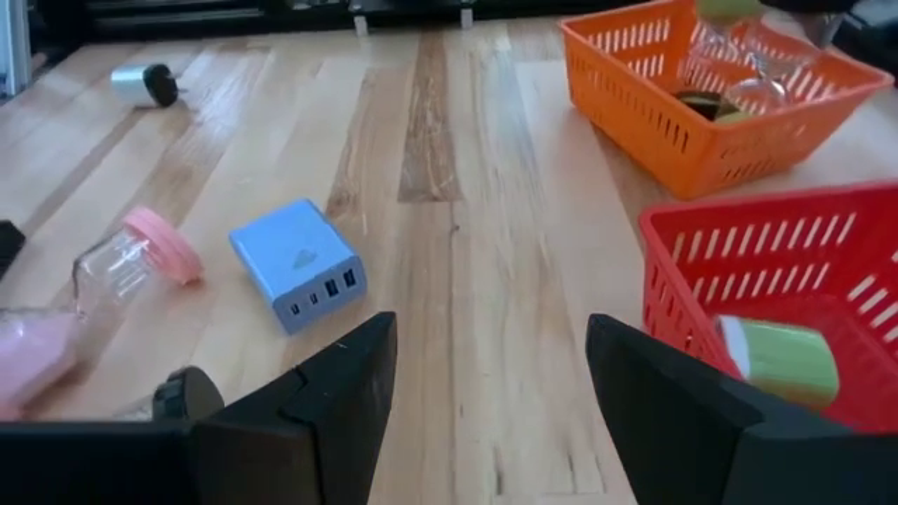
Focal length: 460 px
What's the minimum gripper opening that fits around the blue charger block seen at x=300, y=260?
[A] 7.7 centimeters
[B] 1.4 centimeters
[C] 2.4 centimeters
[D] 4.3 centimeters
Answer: [D]
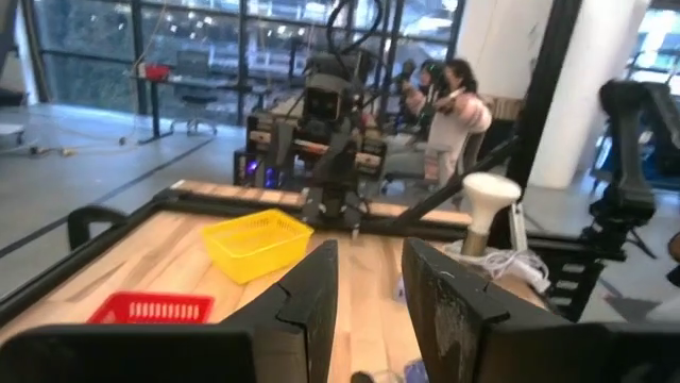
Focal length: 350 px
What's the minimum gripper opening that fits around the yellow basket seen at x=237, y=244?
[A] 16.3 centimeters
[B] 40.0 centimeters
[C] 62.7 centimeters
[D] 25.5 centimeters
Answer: [A]
